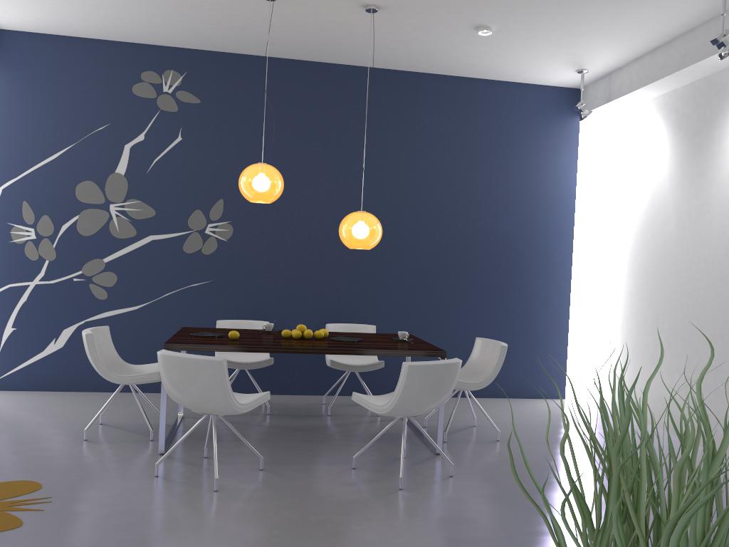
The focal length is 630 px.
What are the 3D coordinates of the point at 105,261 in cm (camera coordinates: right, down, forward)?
(-259, -12, 629)

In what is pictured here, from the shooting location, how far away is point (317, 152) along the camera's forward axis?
260 inches

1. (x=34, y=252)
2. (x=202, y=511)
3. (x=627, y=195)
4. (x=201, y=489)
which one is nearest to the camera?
(x=202, y=511)

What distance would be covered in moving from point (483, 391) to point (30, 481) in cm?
460

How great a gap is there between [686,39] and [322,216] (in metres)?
3.69

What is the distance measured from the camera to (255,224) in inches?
257

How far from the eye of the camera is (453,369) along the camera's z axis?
13.5 ft

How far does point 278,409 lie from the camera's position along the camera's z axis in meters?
5.97

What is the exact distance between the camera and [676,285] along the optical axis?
5787 millimetres

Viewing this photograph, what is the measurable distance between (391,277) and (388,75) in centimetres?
216

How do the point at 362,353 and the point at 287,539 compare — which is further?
the point at 362,353

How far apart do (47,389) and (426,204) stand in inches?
168

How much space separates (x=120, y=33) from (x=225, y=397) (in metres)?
4.06

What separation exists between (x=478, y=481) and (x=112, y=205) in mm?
4394

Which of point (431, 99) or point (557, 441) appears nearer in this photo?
point (557, 441)

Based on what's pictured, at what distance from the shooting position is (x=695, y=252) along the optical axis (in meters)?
5.55

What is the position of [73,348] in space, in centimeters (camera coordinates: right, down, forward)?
(-288, 74, 626)

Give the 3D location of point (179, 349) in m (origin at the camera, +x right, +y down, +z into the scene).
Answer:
(-1.29, 0.53, 4.40)

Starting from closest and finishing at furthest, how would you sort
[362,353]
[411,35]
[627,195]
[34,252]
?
[362,353] < [411,35] < [34,252] < [627,195]

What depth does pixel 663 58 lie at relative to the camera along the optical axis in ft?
18.5

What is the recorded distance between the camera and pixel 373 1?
5041 millimetres

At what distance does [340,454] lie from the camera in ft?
15.2

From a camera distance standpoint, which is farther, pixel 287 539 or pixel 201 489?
pixel 201 489
